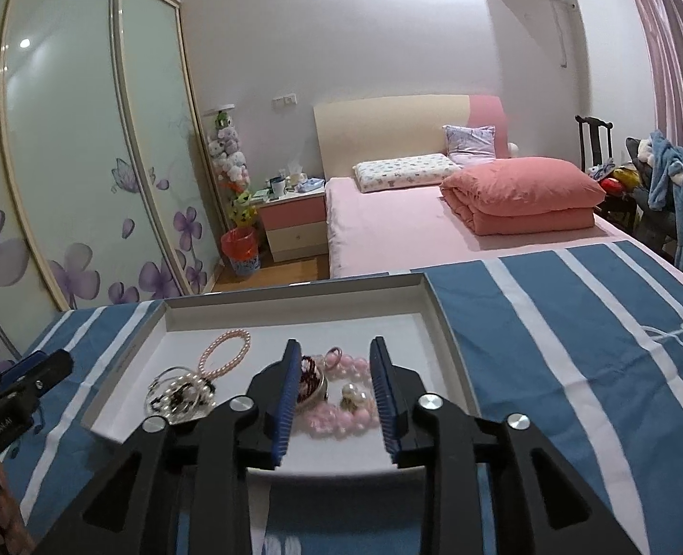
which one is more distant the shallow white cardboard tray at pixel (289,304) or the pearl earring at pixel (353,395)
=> shallow white cardboard tray
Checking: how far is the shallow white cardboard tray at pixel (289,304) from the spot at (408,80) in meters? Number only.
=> 2.14
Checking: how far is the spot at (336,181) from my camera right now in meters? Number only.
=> 1.99
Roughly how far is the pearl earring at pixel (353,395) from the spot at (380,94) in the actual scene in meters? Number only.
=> 2.16
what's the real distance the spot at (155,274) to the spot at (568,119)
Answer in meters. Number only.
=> 3.46
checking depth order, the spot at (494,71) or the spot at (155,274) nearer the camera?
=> spot at (155,274)
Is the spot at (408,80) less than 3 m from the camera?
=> yes
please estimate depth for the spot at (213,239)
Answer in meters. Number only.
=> 2.04
